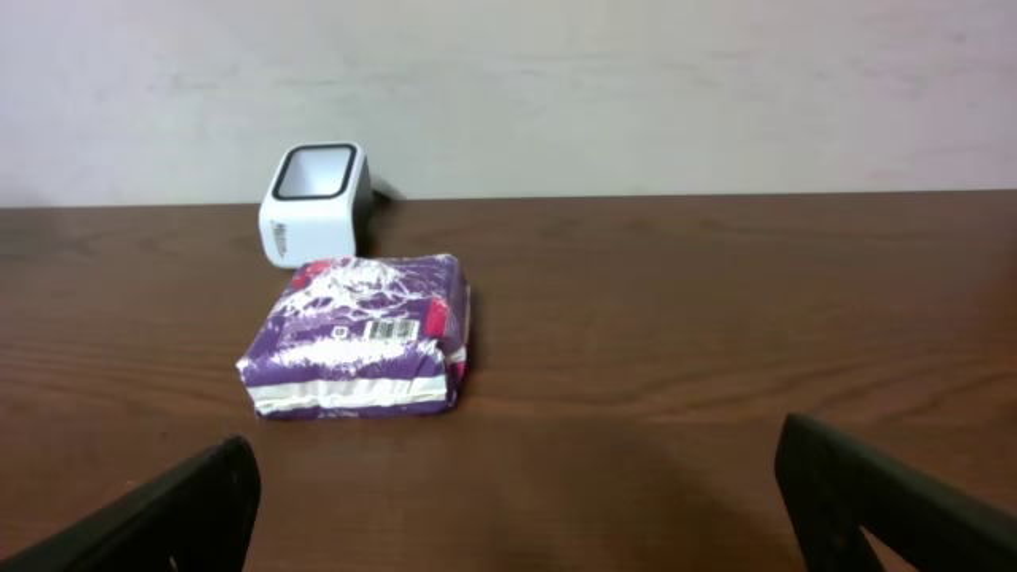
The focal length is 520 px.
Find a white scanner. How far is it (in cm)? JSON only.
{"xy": [315, 200], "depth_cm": 47.3}
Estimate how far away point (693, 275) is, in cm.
45.2
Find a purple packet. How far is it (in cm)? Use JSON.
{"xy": [358, 337], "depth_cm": 30.5}
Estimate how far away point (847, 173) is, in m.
0.576
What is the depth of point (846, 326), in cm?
38.2
